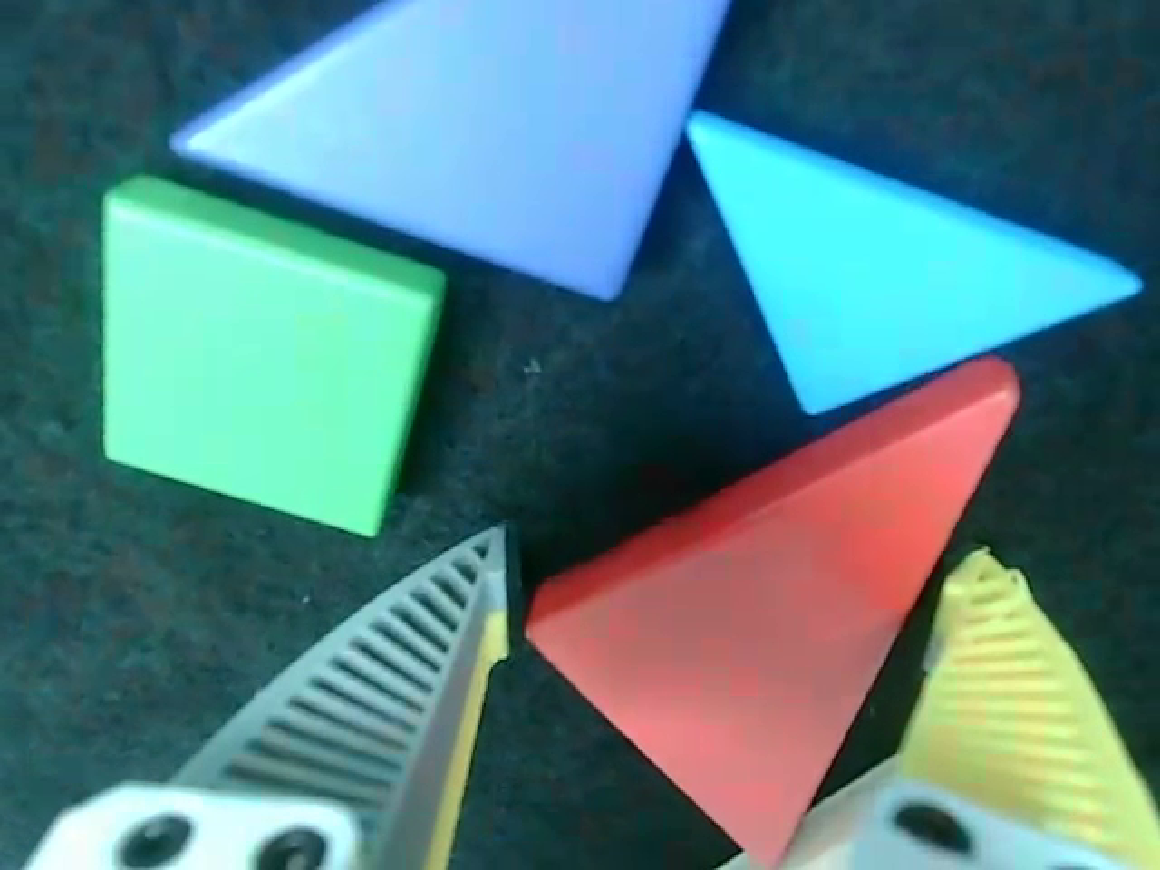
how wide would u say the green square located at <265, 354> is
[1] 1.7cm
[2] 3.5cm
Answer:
2
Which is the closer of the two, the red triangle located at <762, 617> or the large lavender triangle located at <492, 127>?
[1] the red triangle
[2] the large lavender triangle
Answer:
2
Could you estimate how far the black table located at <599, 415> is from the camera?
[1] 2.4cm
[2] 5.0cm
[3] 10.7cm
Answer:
3
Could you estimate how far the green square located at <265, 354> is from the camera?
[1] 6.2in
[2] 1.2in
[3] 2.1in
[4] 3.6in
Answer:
4
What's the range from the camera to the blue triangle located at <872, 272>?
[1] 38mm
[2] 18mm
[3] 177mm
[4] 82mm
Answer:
4
